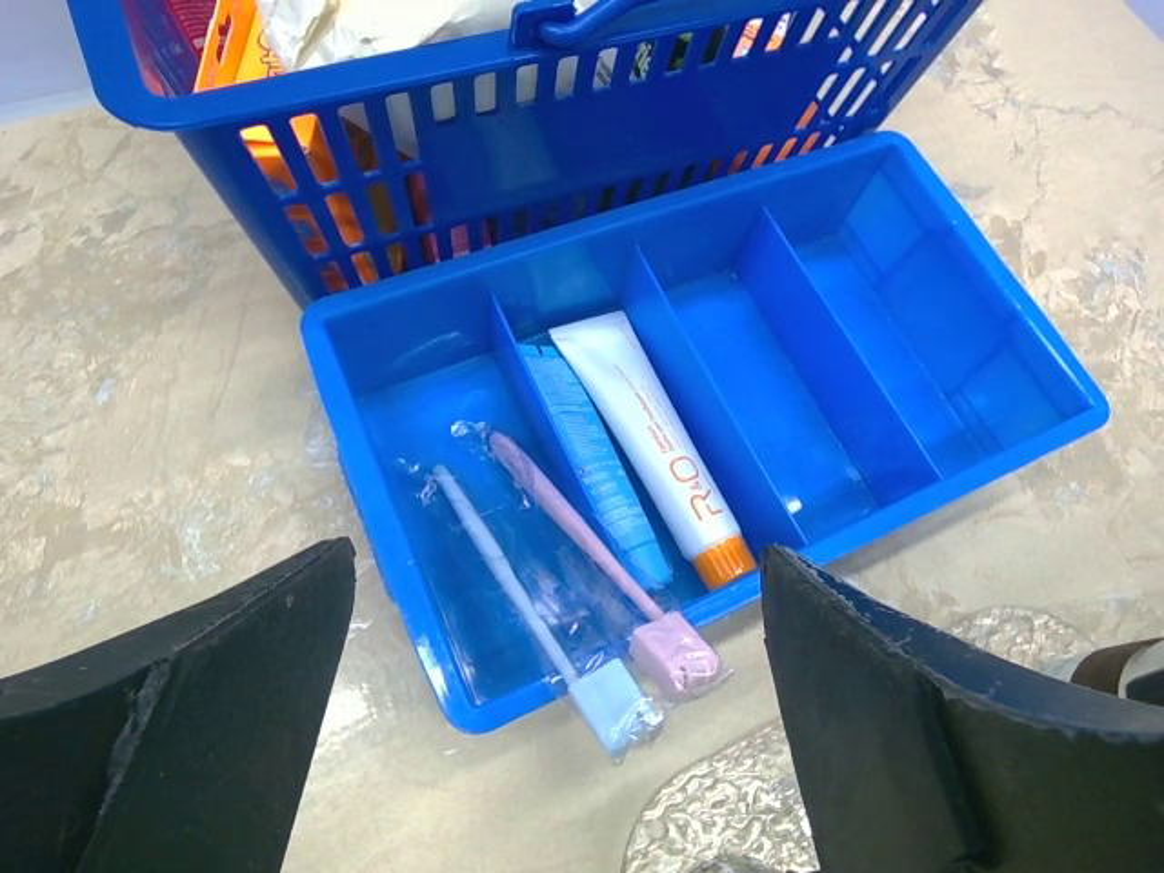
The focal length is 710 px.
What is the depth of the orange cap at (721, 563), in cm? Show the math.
Real size ≈ 2.6 cm
Edge pixels: (701, 575), (747, 550)
Size in the image = √((747 − 701)² + (575 − 550)²) = 52 px
Depth = focal length × real size ÷ size in the image = 710 × 2.6 ÷ 52 = 35.5 cm
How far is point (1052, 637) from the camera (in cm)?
38.7
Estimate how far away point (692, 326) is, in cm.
42.8
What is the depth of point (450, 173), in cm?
29.4
